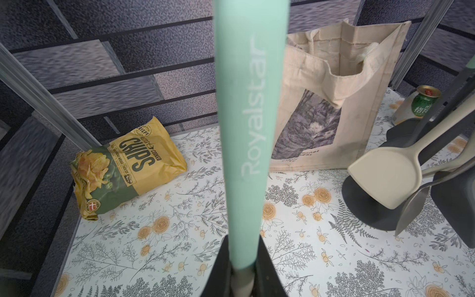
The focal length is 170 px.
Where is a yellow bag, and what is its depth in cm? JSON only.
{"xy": [119, 169], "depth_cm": 40.8}
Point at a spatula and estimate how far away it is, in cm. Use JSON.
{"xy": [386, 171], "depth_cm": 30.5}
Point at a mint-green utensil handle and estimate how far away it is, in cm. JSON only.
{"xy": [245, 35], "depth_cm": 3.5}
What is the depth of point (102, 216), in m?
0.429
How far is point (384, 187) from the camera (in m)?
0.312
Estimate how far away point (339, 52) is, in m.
0.404
